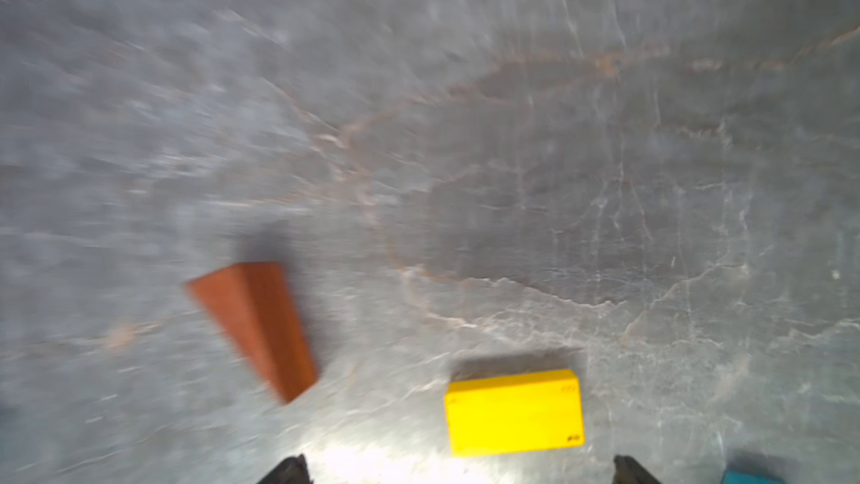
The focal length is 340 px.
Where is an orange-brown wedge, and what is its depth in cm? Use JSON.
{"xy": [258, 324], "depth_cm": 14.1}
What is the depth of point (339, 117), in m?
0.159
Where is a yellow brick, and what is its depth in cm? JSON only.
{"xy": [514, 411], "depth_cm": 14.8}
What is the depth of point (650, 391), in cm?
15.8
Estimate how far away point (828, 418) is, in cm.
15.5
